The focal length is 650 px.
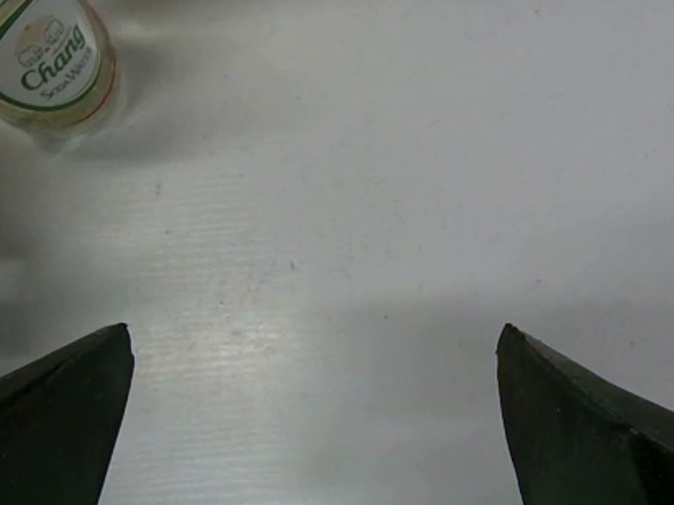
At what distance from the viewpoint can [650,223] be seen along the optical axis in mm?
262

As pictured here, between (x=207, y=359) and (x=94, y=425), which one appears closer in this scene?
(x=94, y=425)

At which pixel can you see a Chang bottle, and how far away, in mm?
(28, 41), 246 mm

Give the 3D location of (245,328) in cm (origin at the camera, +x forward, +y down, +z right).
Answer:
(27.1, 3.2, -3.9)

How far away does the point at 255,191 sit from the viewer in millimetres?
291

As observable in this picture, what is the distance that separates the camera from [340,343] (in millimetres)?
264

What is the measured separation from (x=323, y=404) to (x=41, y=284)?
0.140 m

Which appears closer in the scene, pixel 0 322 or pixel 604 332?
pixel 604 332

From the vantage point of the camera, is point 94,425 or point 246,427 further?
point 246,427

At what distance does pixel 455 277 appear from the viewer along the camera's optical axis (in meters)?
0.266

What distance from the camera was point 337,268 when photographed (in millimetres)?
274

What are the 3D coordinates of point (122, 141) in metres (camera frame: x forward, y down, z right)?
(0.307, -0.053, -0.102)

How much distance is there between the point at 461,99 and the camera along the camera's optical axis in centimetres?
29.1

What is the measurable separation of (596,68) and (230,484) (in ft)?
0.777

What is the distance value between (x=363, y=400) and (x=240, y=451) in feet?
0.175

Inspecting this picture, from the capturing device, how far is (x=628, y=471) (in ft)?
0.267

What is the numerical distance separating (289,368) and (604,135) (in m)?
0.166

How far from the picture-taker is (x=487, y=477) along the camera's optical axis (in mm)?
241
